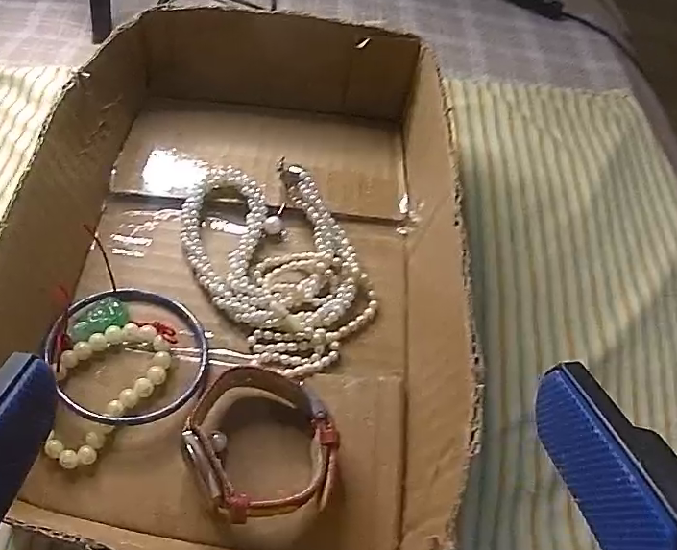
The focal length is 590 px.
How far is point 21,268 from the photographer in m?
0.214

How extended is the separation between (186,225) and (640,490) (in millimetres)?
237

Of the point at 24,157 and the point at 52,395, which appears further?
the point at 24,157

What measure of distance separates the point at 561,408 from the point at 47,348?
20.3 centimetres

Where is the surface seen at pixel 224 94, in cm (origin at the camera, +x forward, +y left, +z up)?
(32.5, 6.6, 10.3)

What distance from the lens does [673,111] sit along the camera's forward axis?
0.975 meters

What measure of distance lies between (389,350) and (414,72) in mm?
151

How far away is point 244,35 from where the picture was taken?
298mm

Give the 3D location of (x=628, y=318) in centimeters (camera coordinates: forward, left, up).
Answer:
(28.0, -14.9, -2.6)

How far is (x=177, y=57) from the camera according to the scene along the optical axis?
0.306 m

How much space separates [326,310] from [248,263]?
0.045 meters

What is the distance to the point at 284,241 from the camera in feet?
0.931

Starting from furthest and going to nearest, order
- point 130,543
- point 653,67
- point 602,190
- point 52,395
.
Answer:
1. point 653,67
2. point 602,190
3. point 130,543
4. point 52,395

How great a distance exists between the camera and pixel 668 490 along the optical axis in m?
0.076

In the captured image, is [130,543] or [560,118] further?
[560,118]

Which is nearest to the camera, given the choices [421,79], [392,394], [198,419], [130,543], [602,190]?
[130,543]

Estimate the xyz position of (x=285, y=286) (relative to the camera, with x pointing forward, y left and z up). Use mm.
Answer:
(263, 23, -5)

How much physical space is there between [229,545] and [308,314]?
0.341 ft

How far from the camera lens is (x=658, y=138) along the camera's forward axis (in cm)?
36.0

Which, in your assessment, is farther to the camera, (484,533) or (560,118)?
(560,118)

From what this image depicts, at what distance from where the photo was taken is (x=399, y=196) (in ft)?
0.998

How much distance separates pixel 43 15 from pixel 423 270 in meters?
0.348

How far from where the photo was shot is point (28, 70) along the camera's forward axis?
33.0 cm
